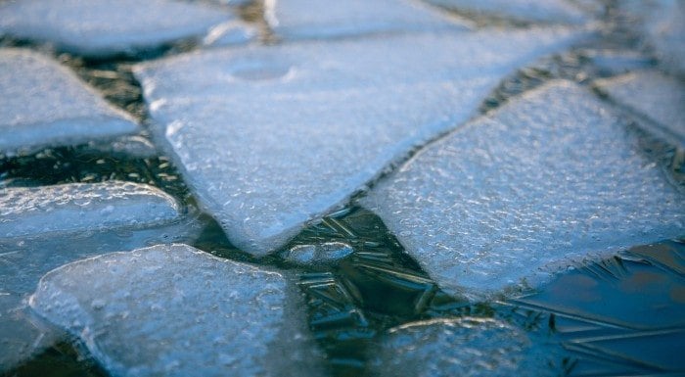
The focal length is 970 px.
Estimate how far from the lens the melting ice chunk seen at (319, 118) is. 114.9 centimetres.
